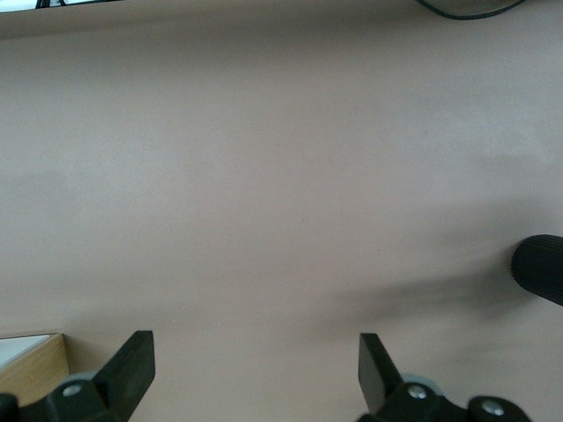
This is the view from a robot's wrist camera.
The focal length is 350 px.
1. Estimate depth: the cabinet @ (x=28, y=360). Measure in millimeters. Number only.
521
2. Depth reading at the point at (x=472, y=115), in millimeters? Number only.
542
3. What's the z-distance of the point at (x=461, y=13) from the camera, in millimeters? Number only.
530
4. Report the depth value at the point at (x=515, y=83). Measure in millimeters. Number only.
536
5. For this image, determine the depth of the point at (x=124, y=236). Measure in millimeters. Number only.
575
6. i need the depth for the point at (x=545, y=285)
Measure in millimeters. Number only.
476
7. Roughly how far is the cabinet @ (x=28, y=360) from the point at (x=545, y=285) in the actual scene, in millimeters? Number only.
758
